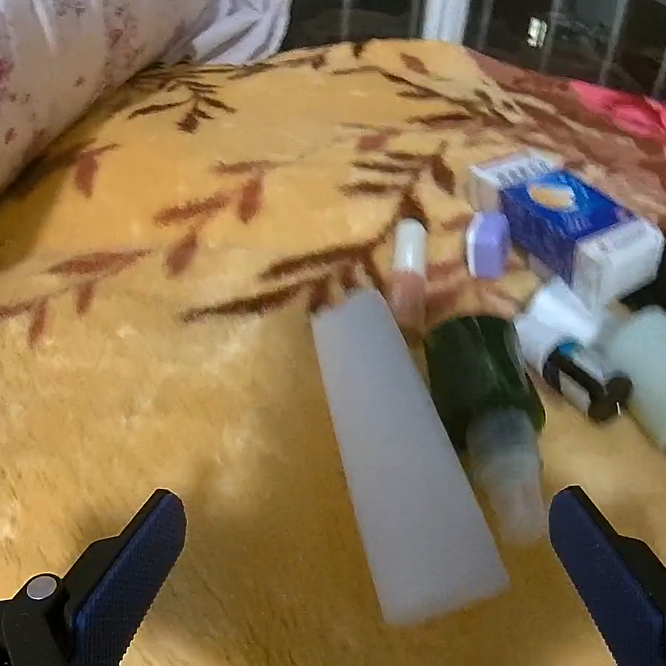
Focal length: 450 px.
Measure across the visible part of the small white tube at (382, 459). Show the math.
Actual size ≈ 3.0 cm
Edge pixels: (345, 474), (447, 435)
Apparent size = √((447 − 345)² + (474 − 435)²) = 109 px
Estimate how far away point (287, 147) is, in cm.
30.0
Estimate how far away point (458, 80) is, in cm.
44.4
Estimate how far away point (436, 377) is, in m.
0.16
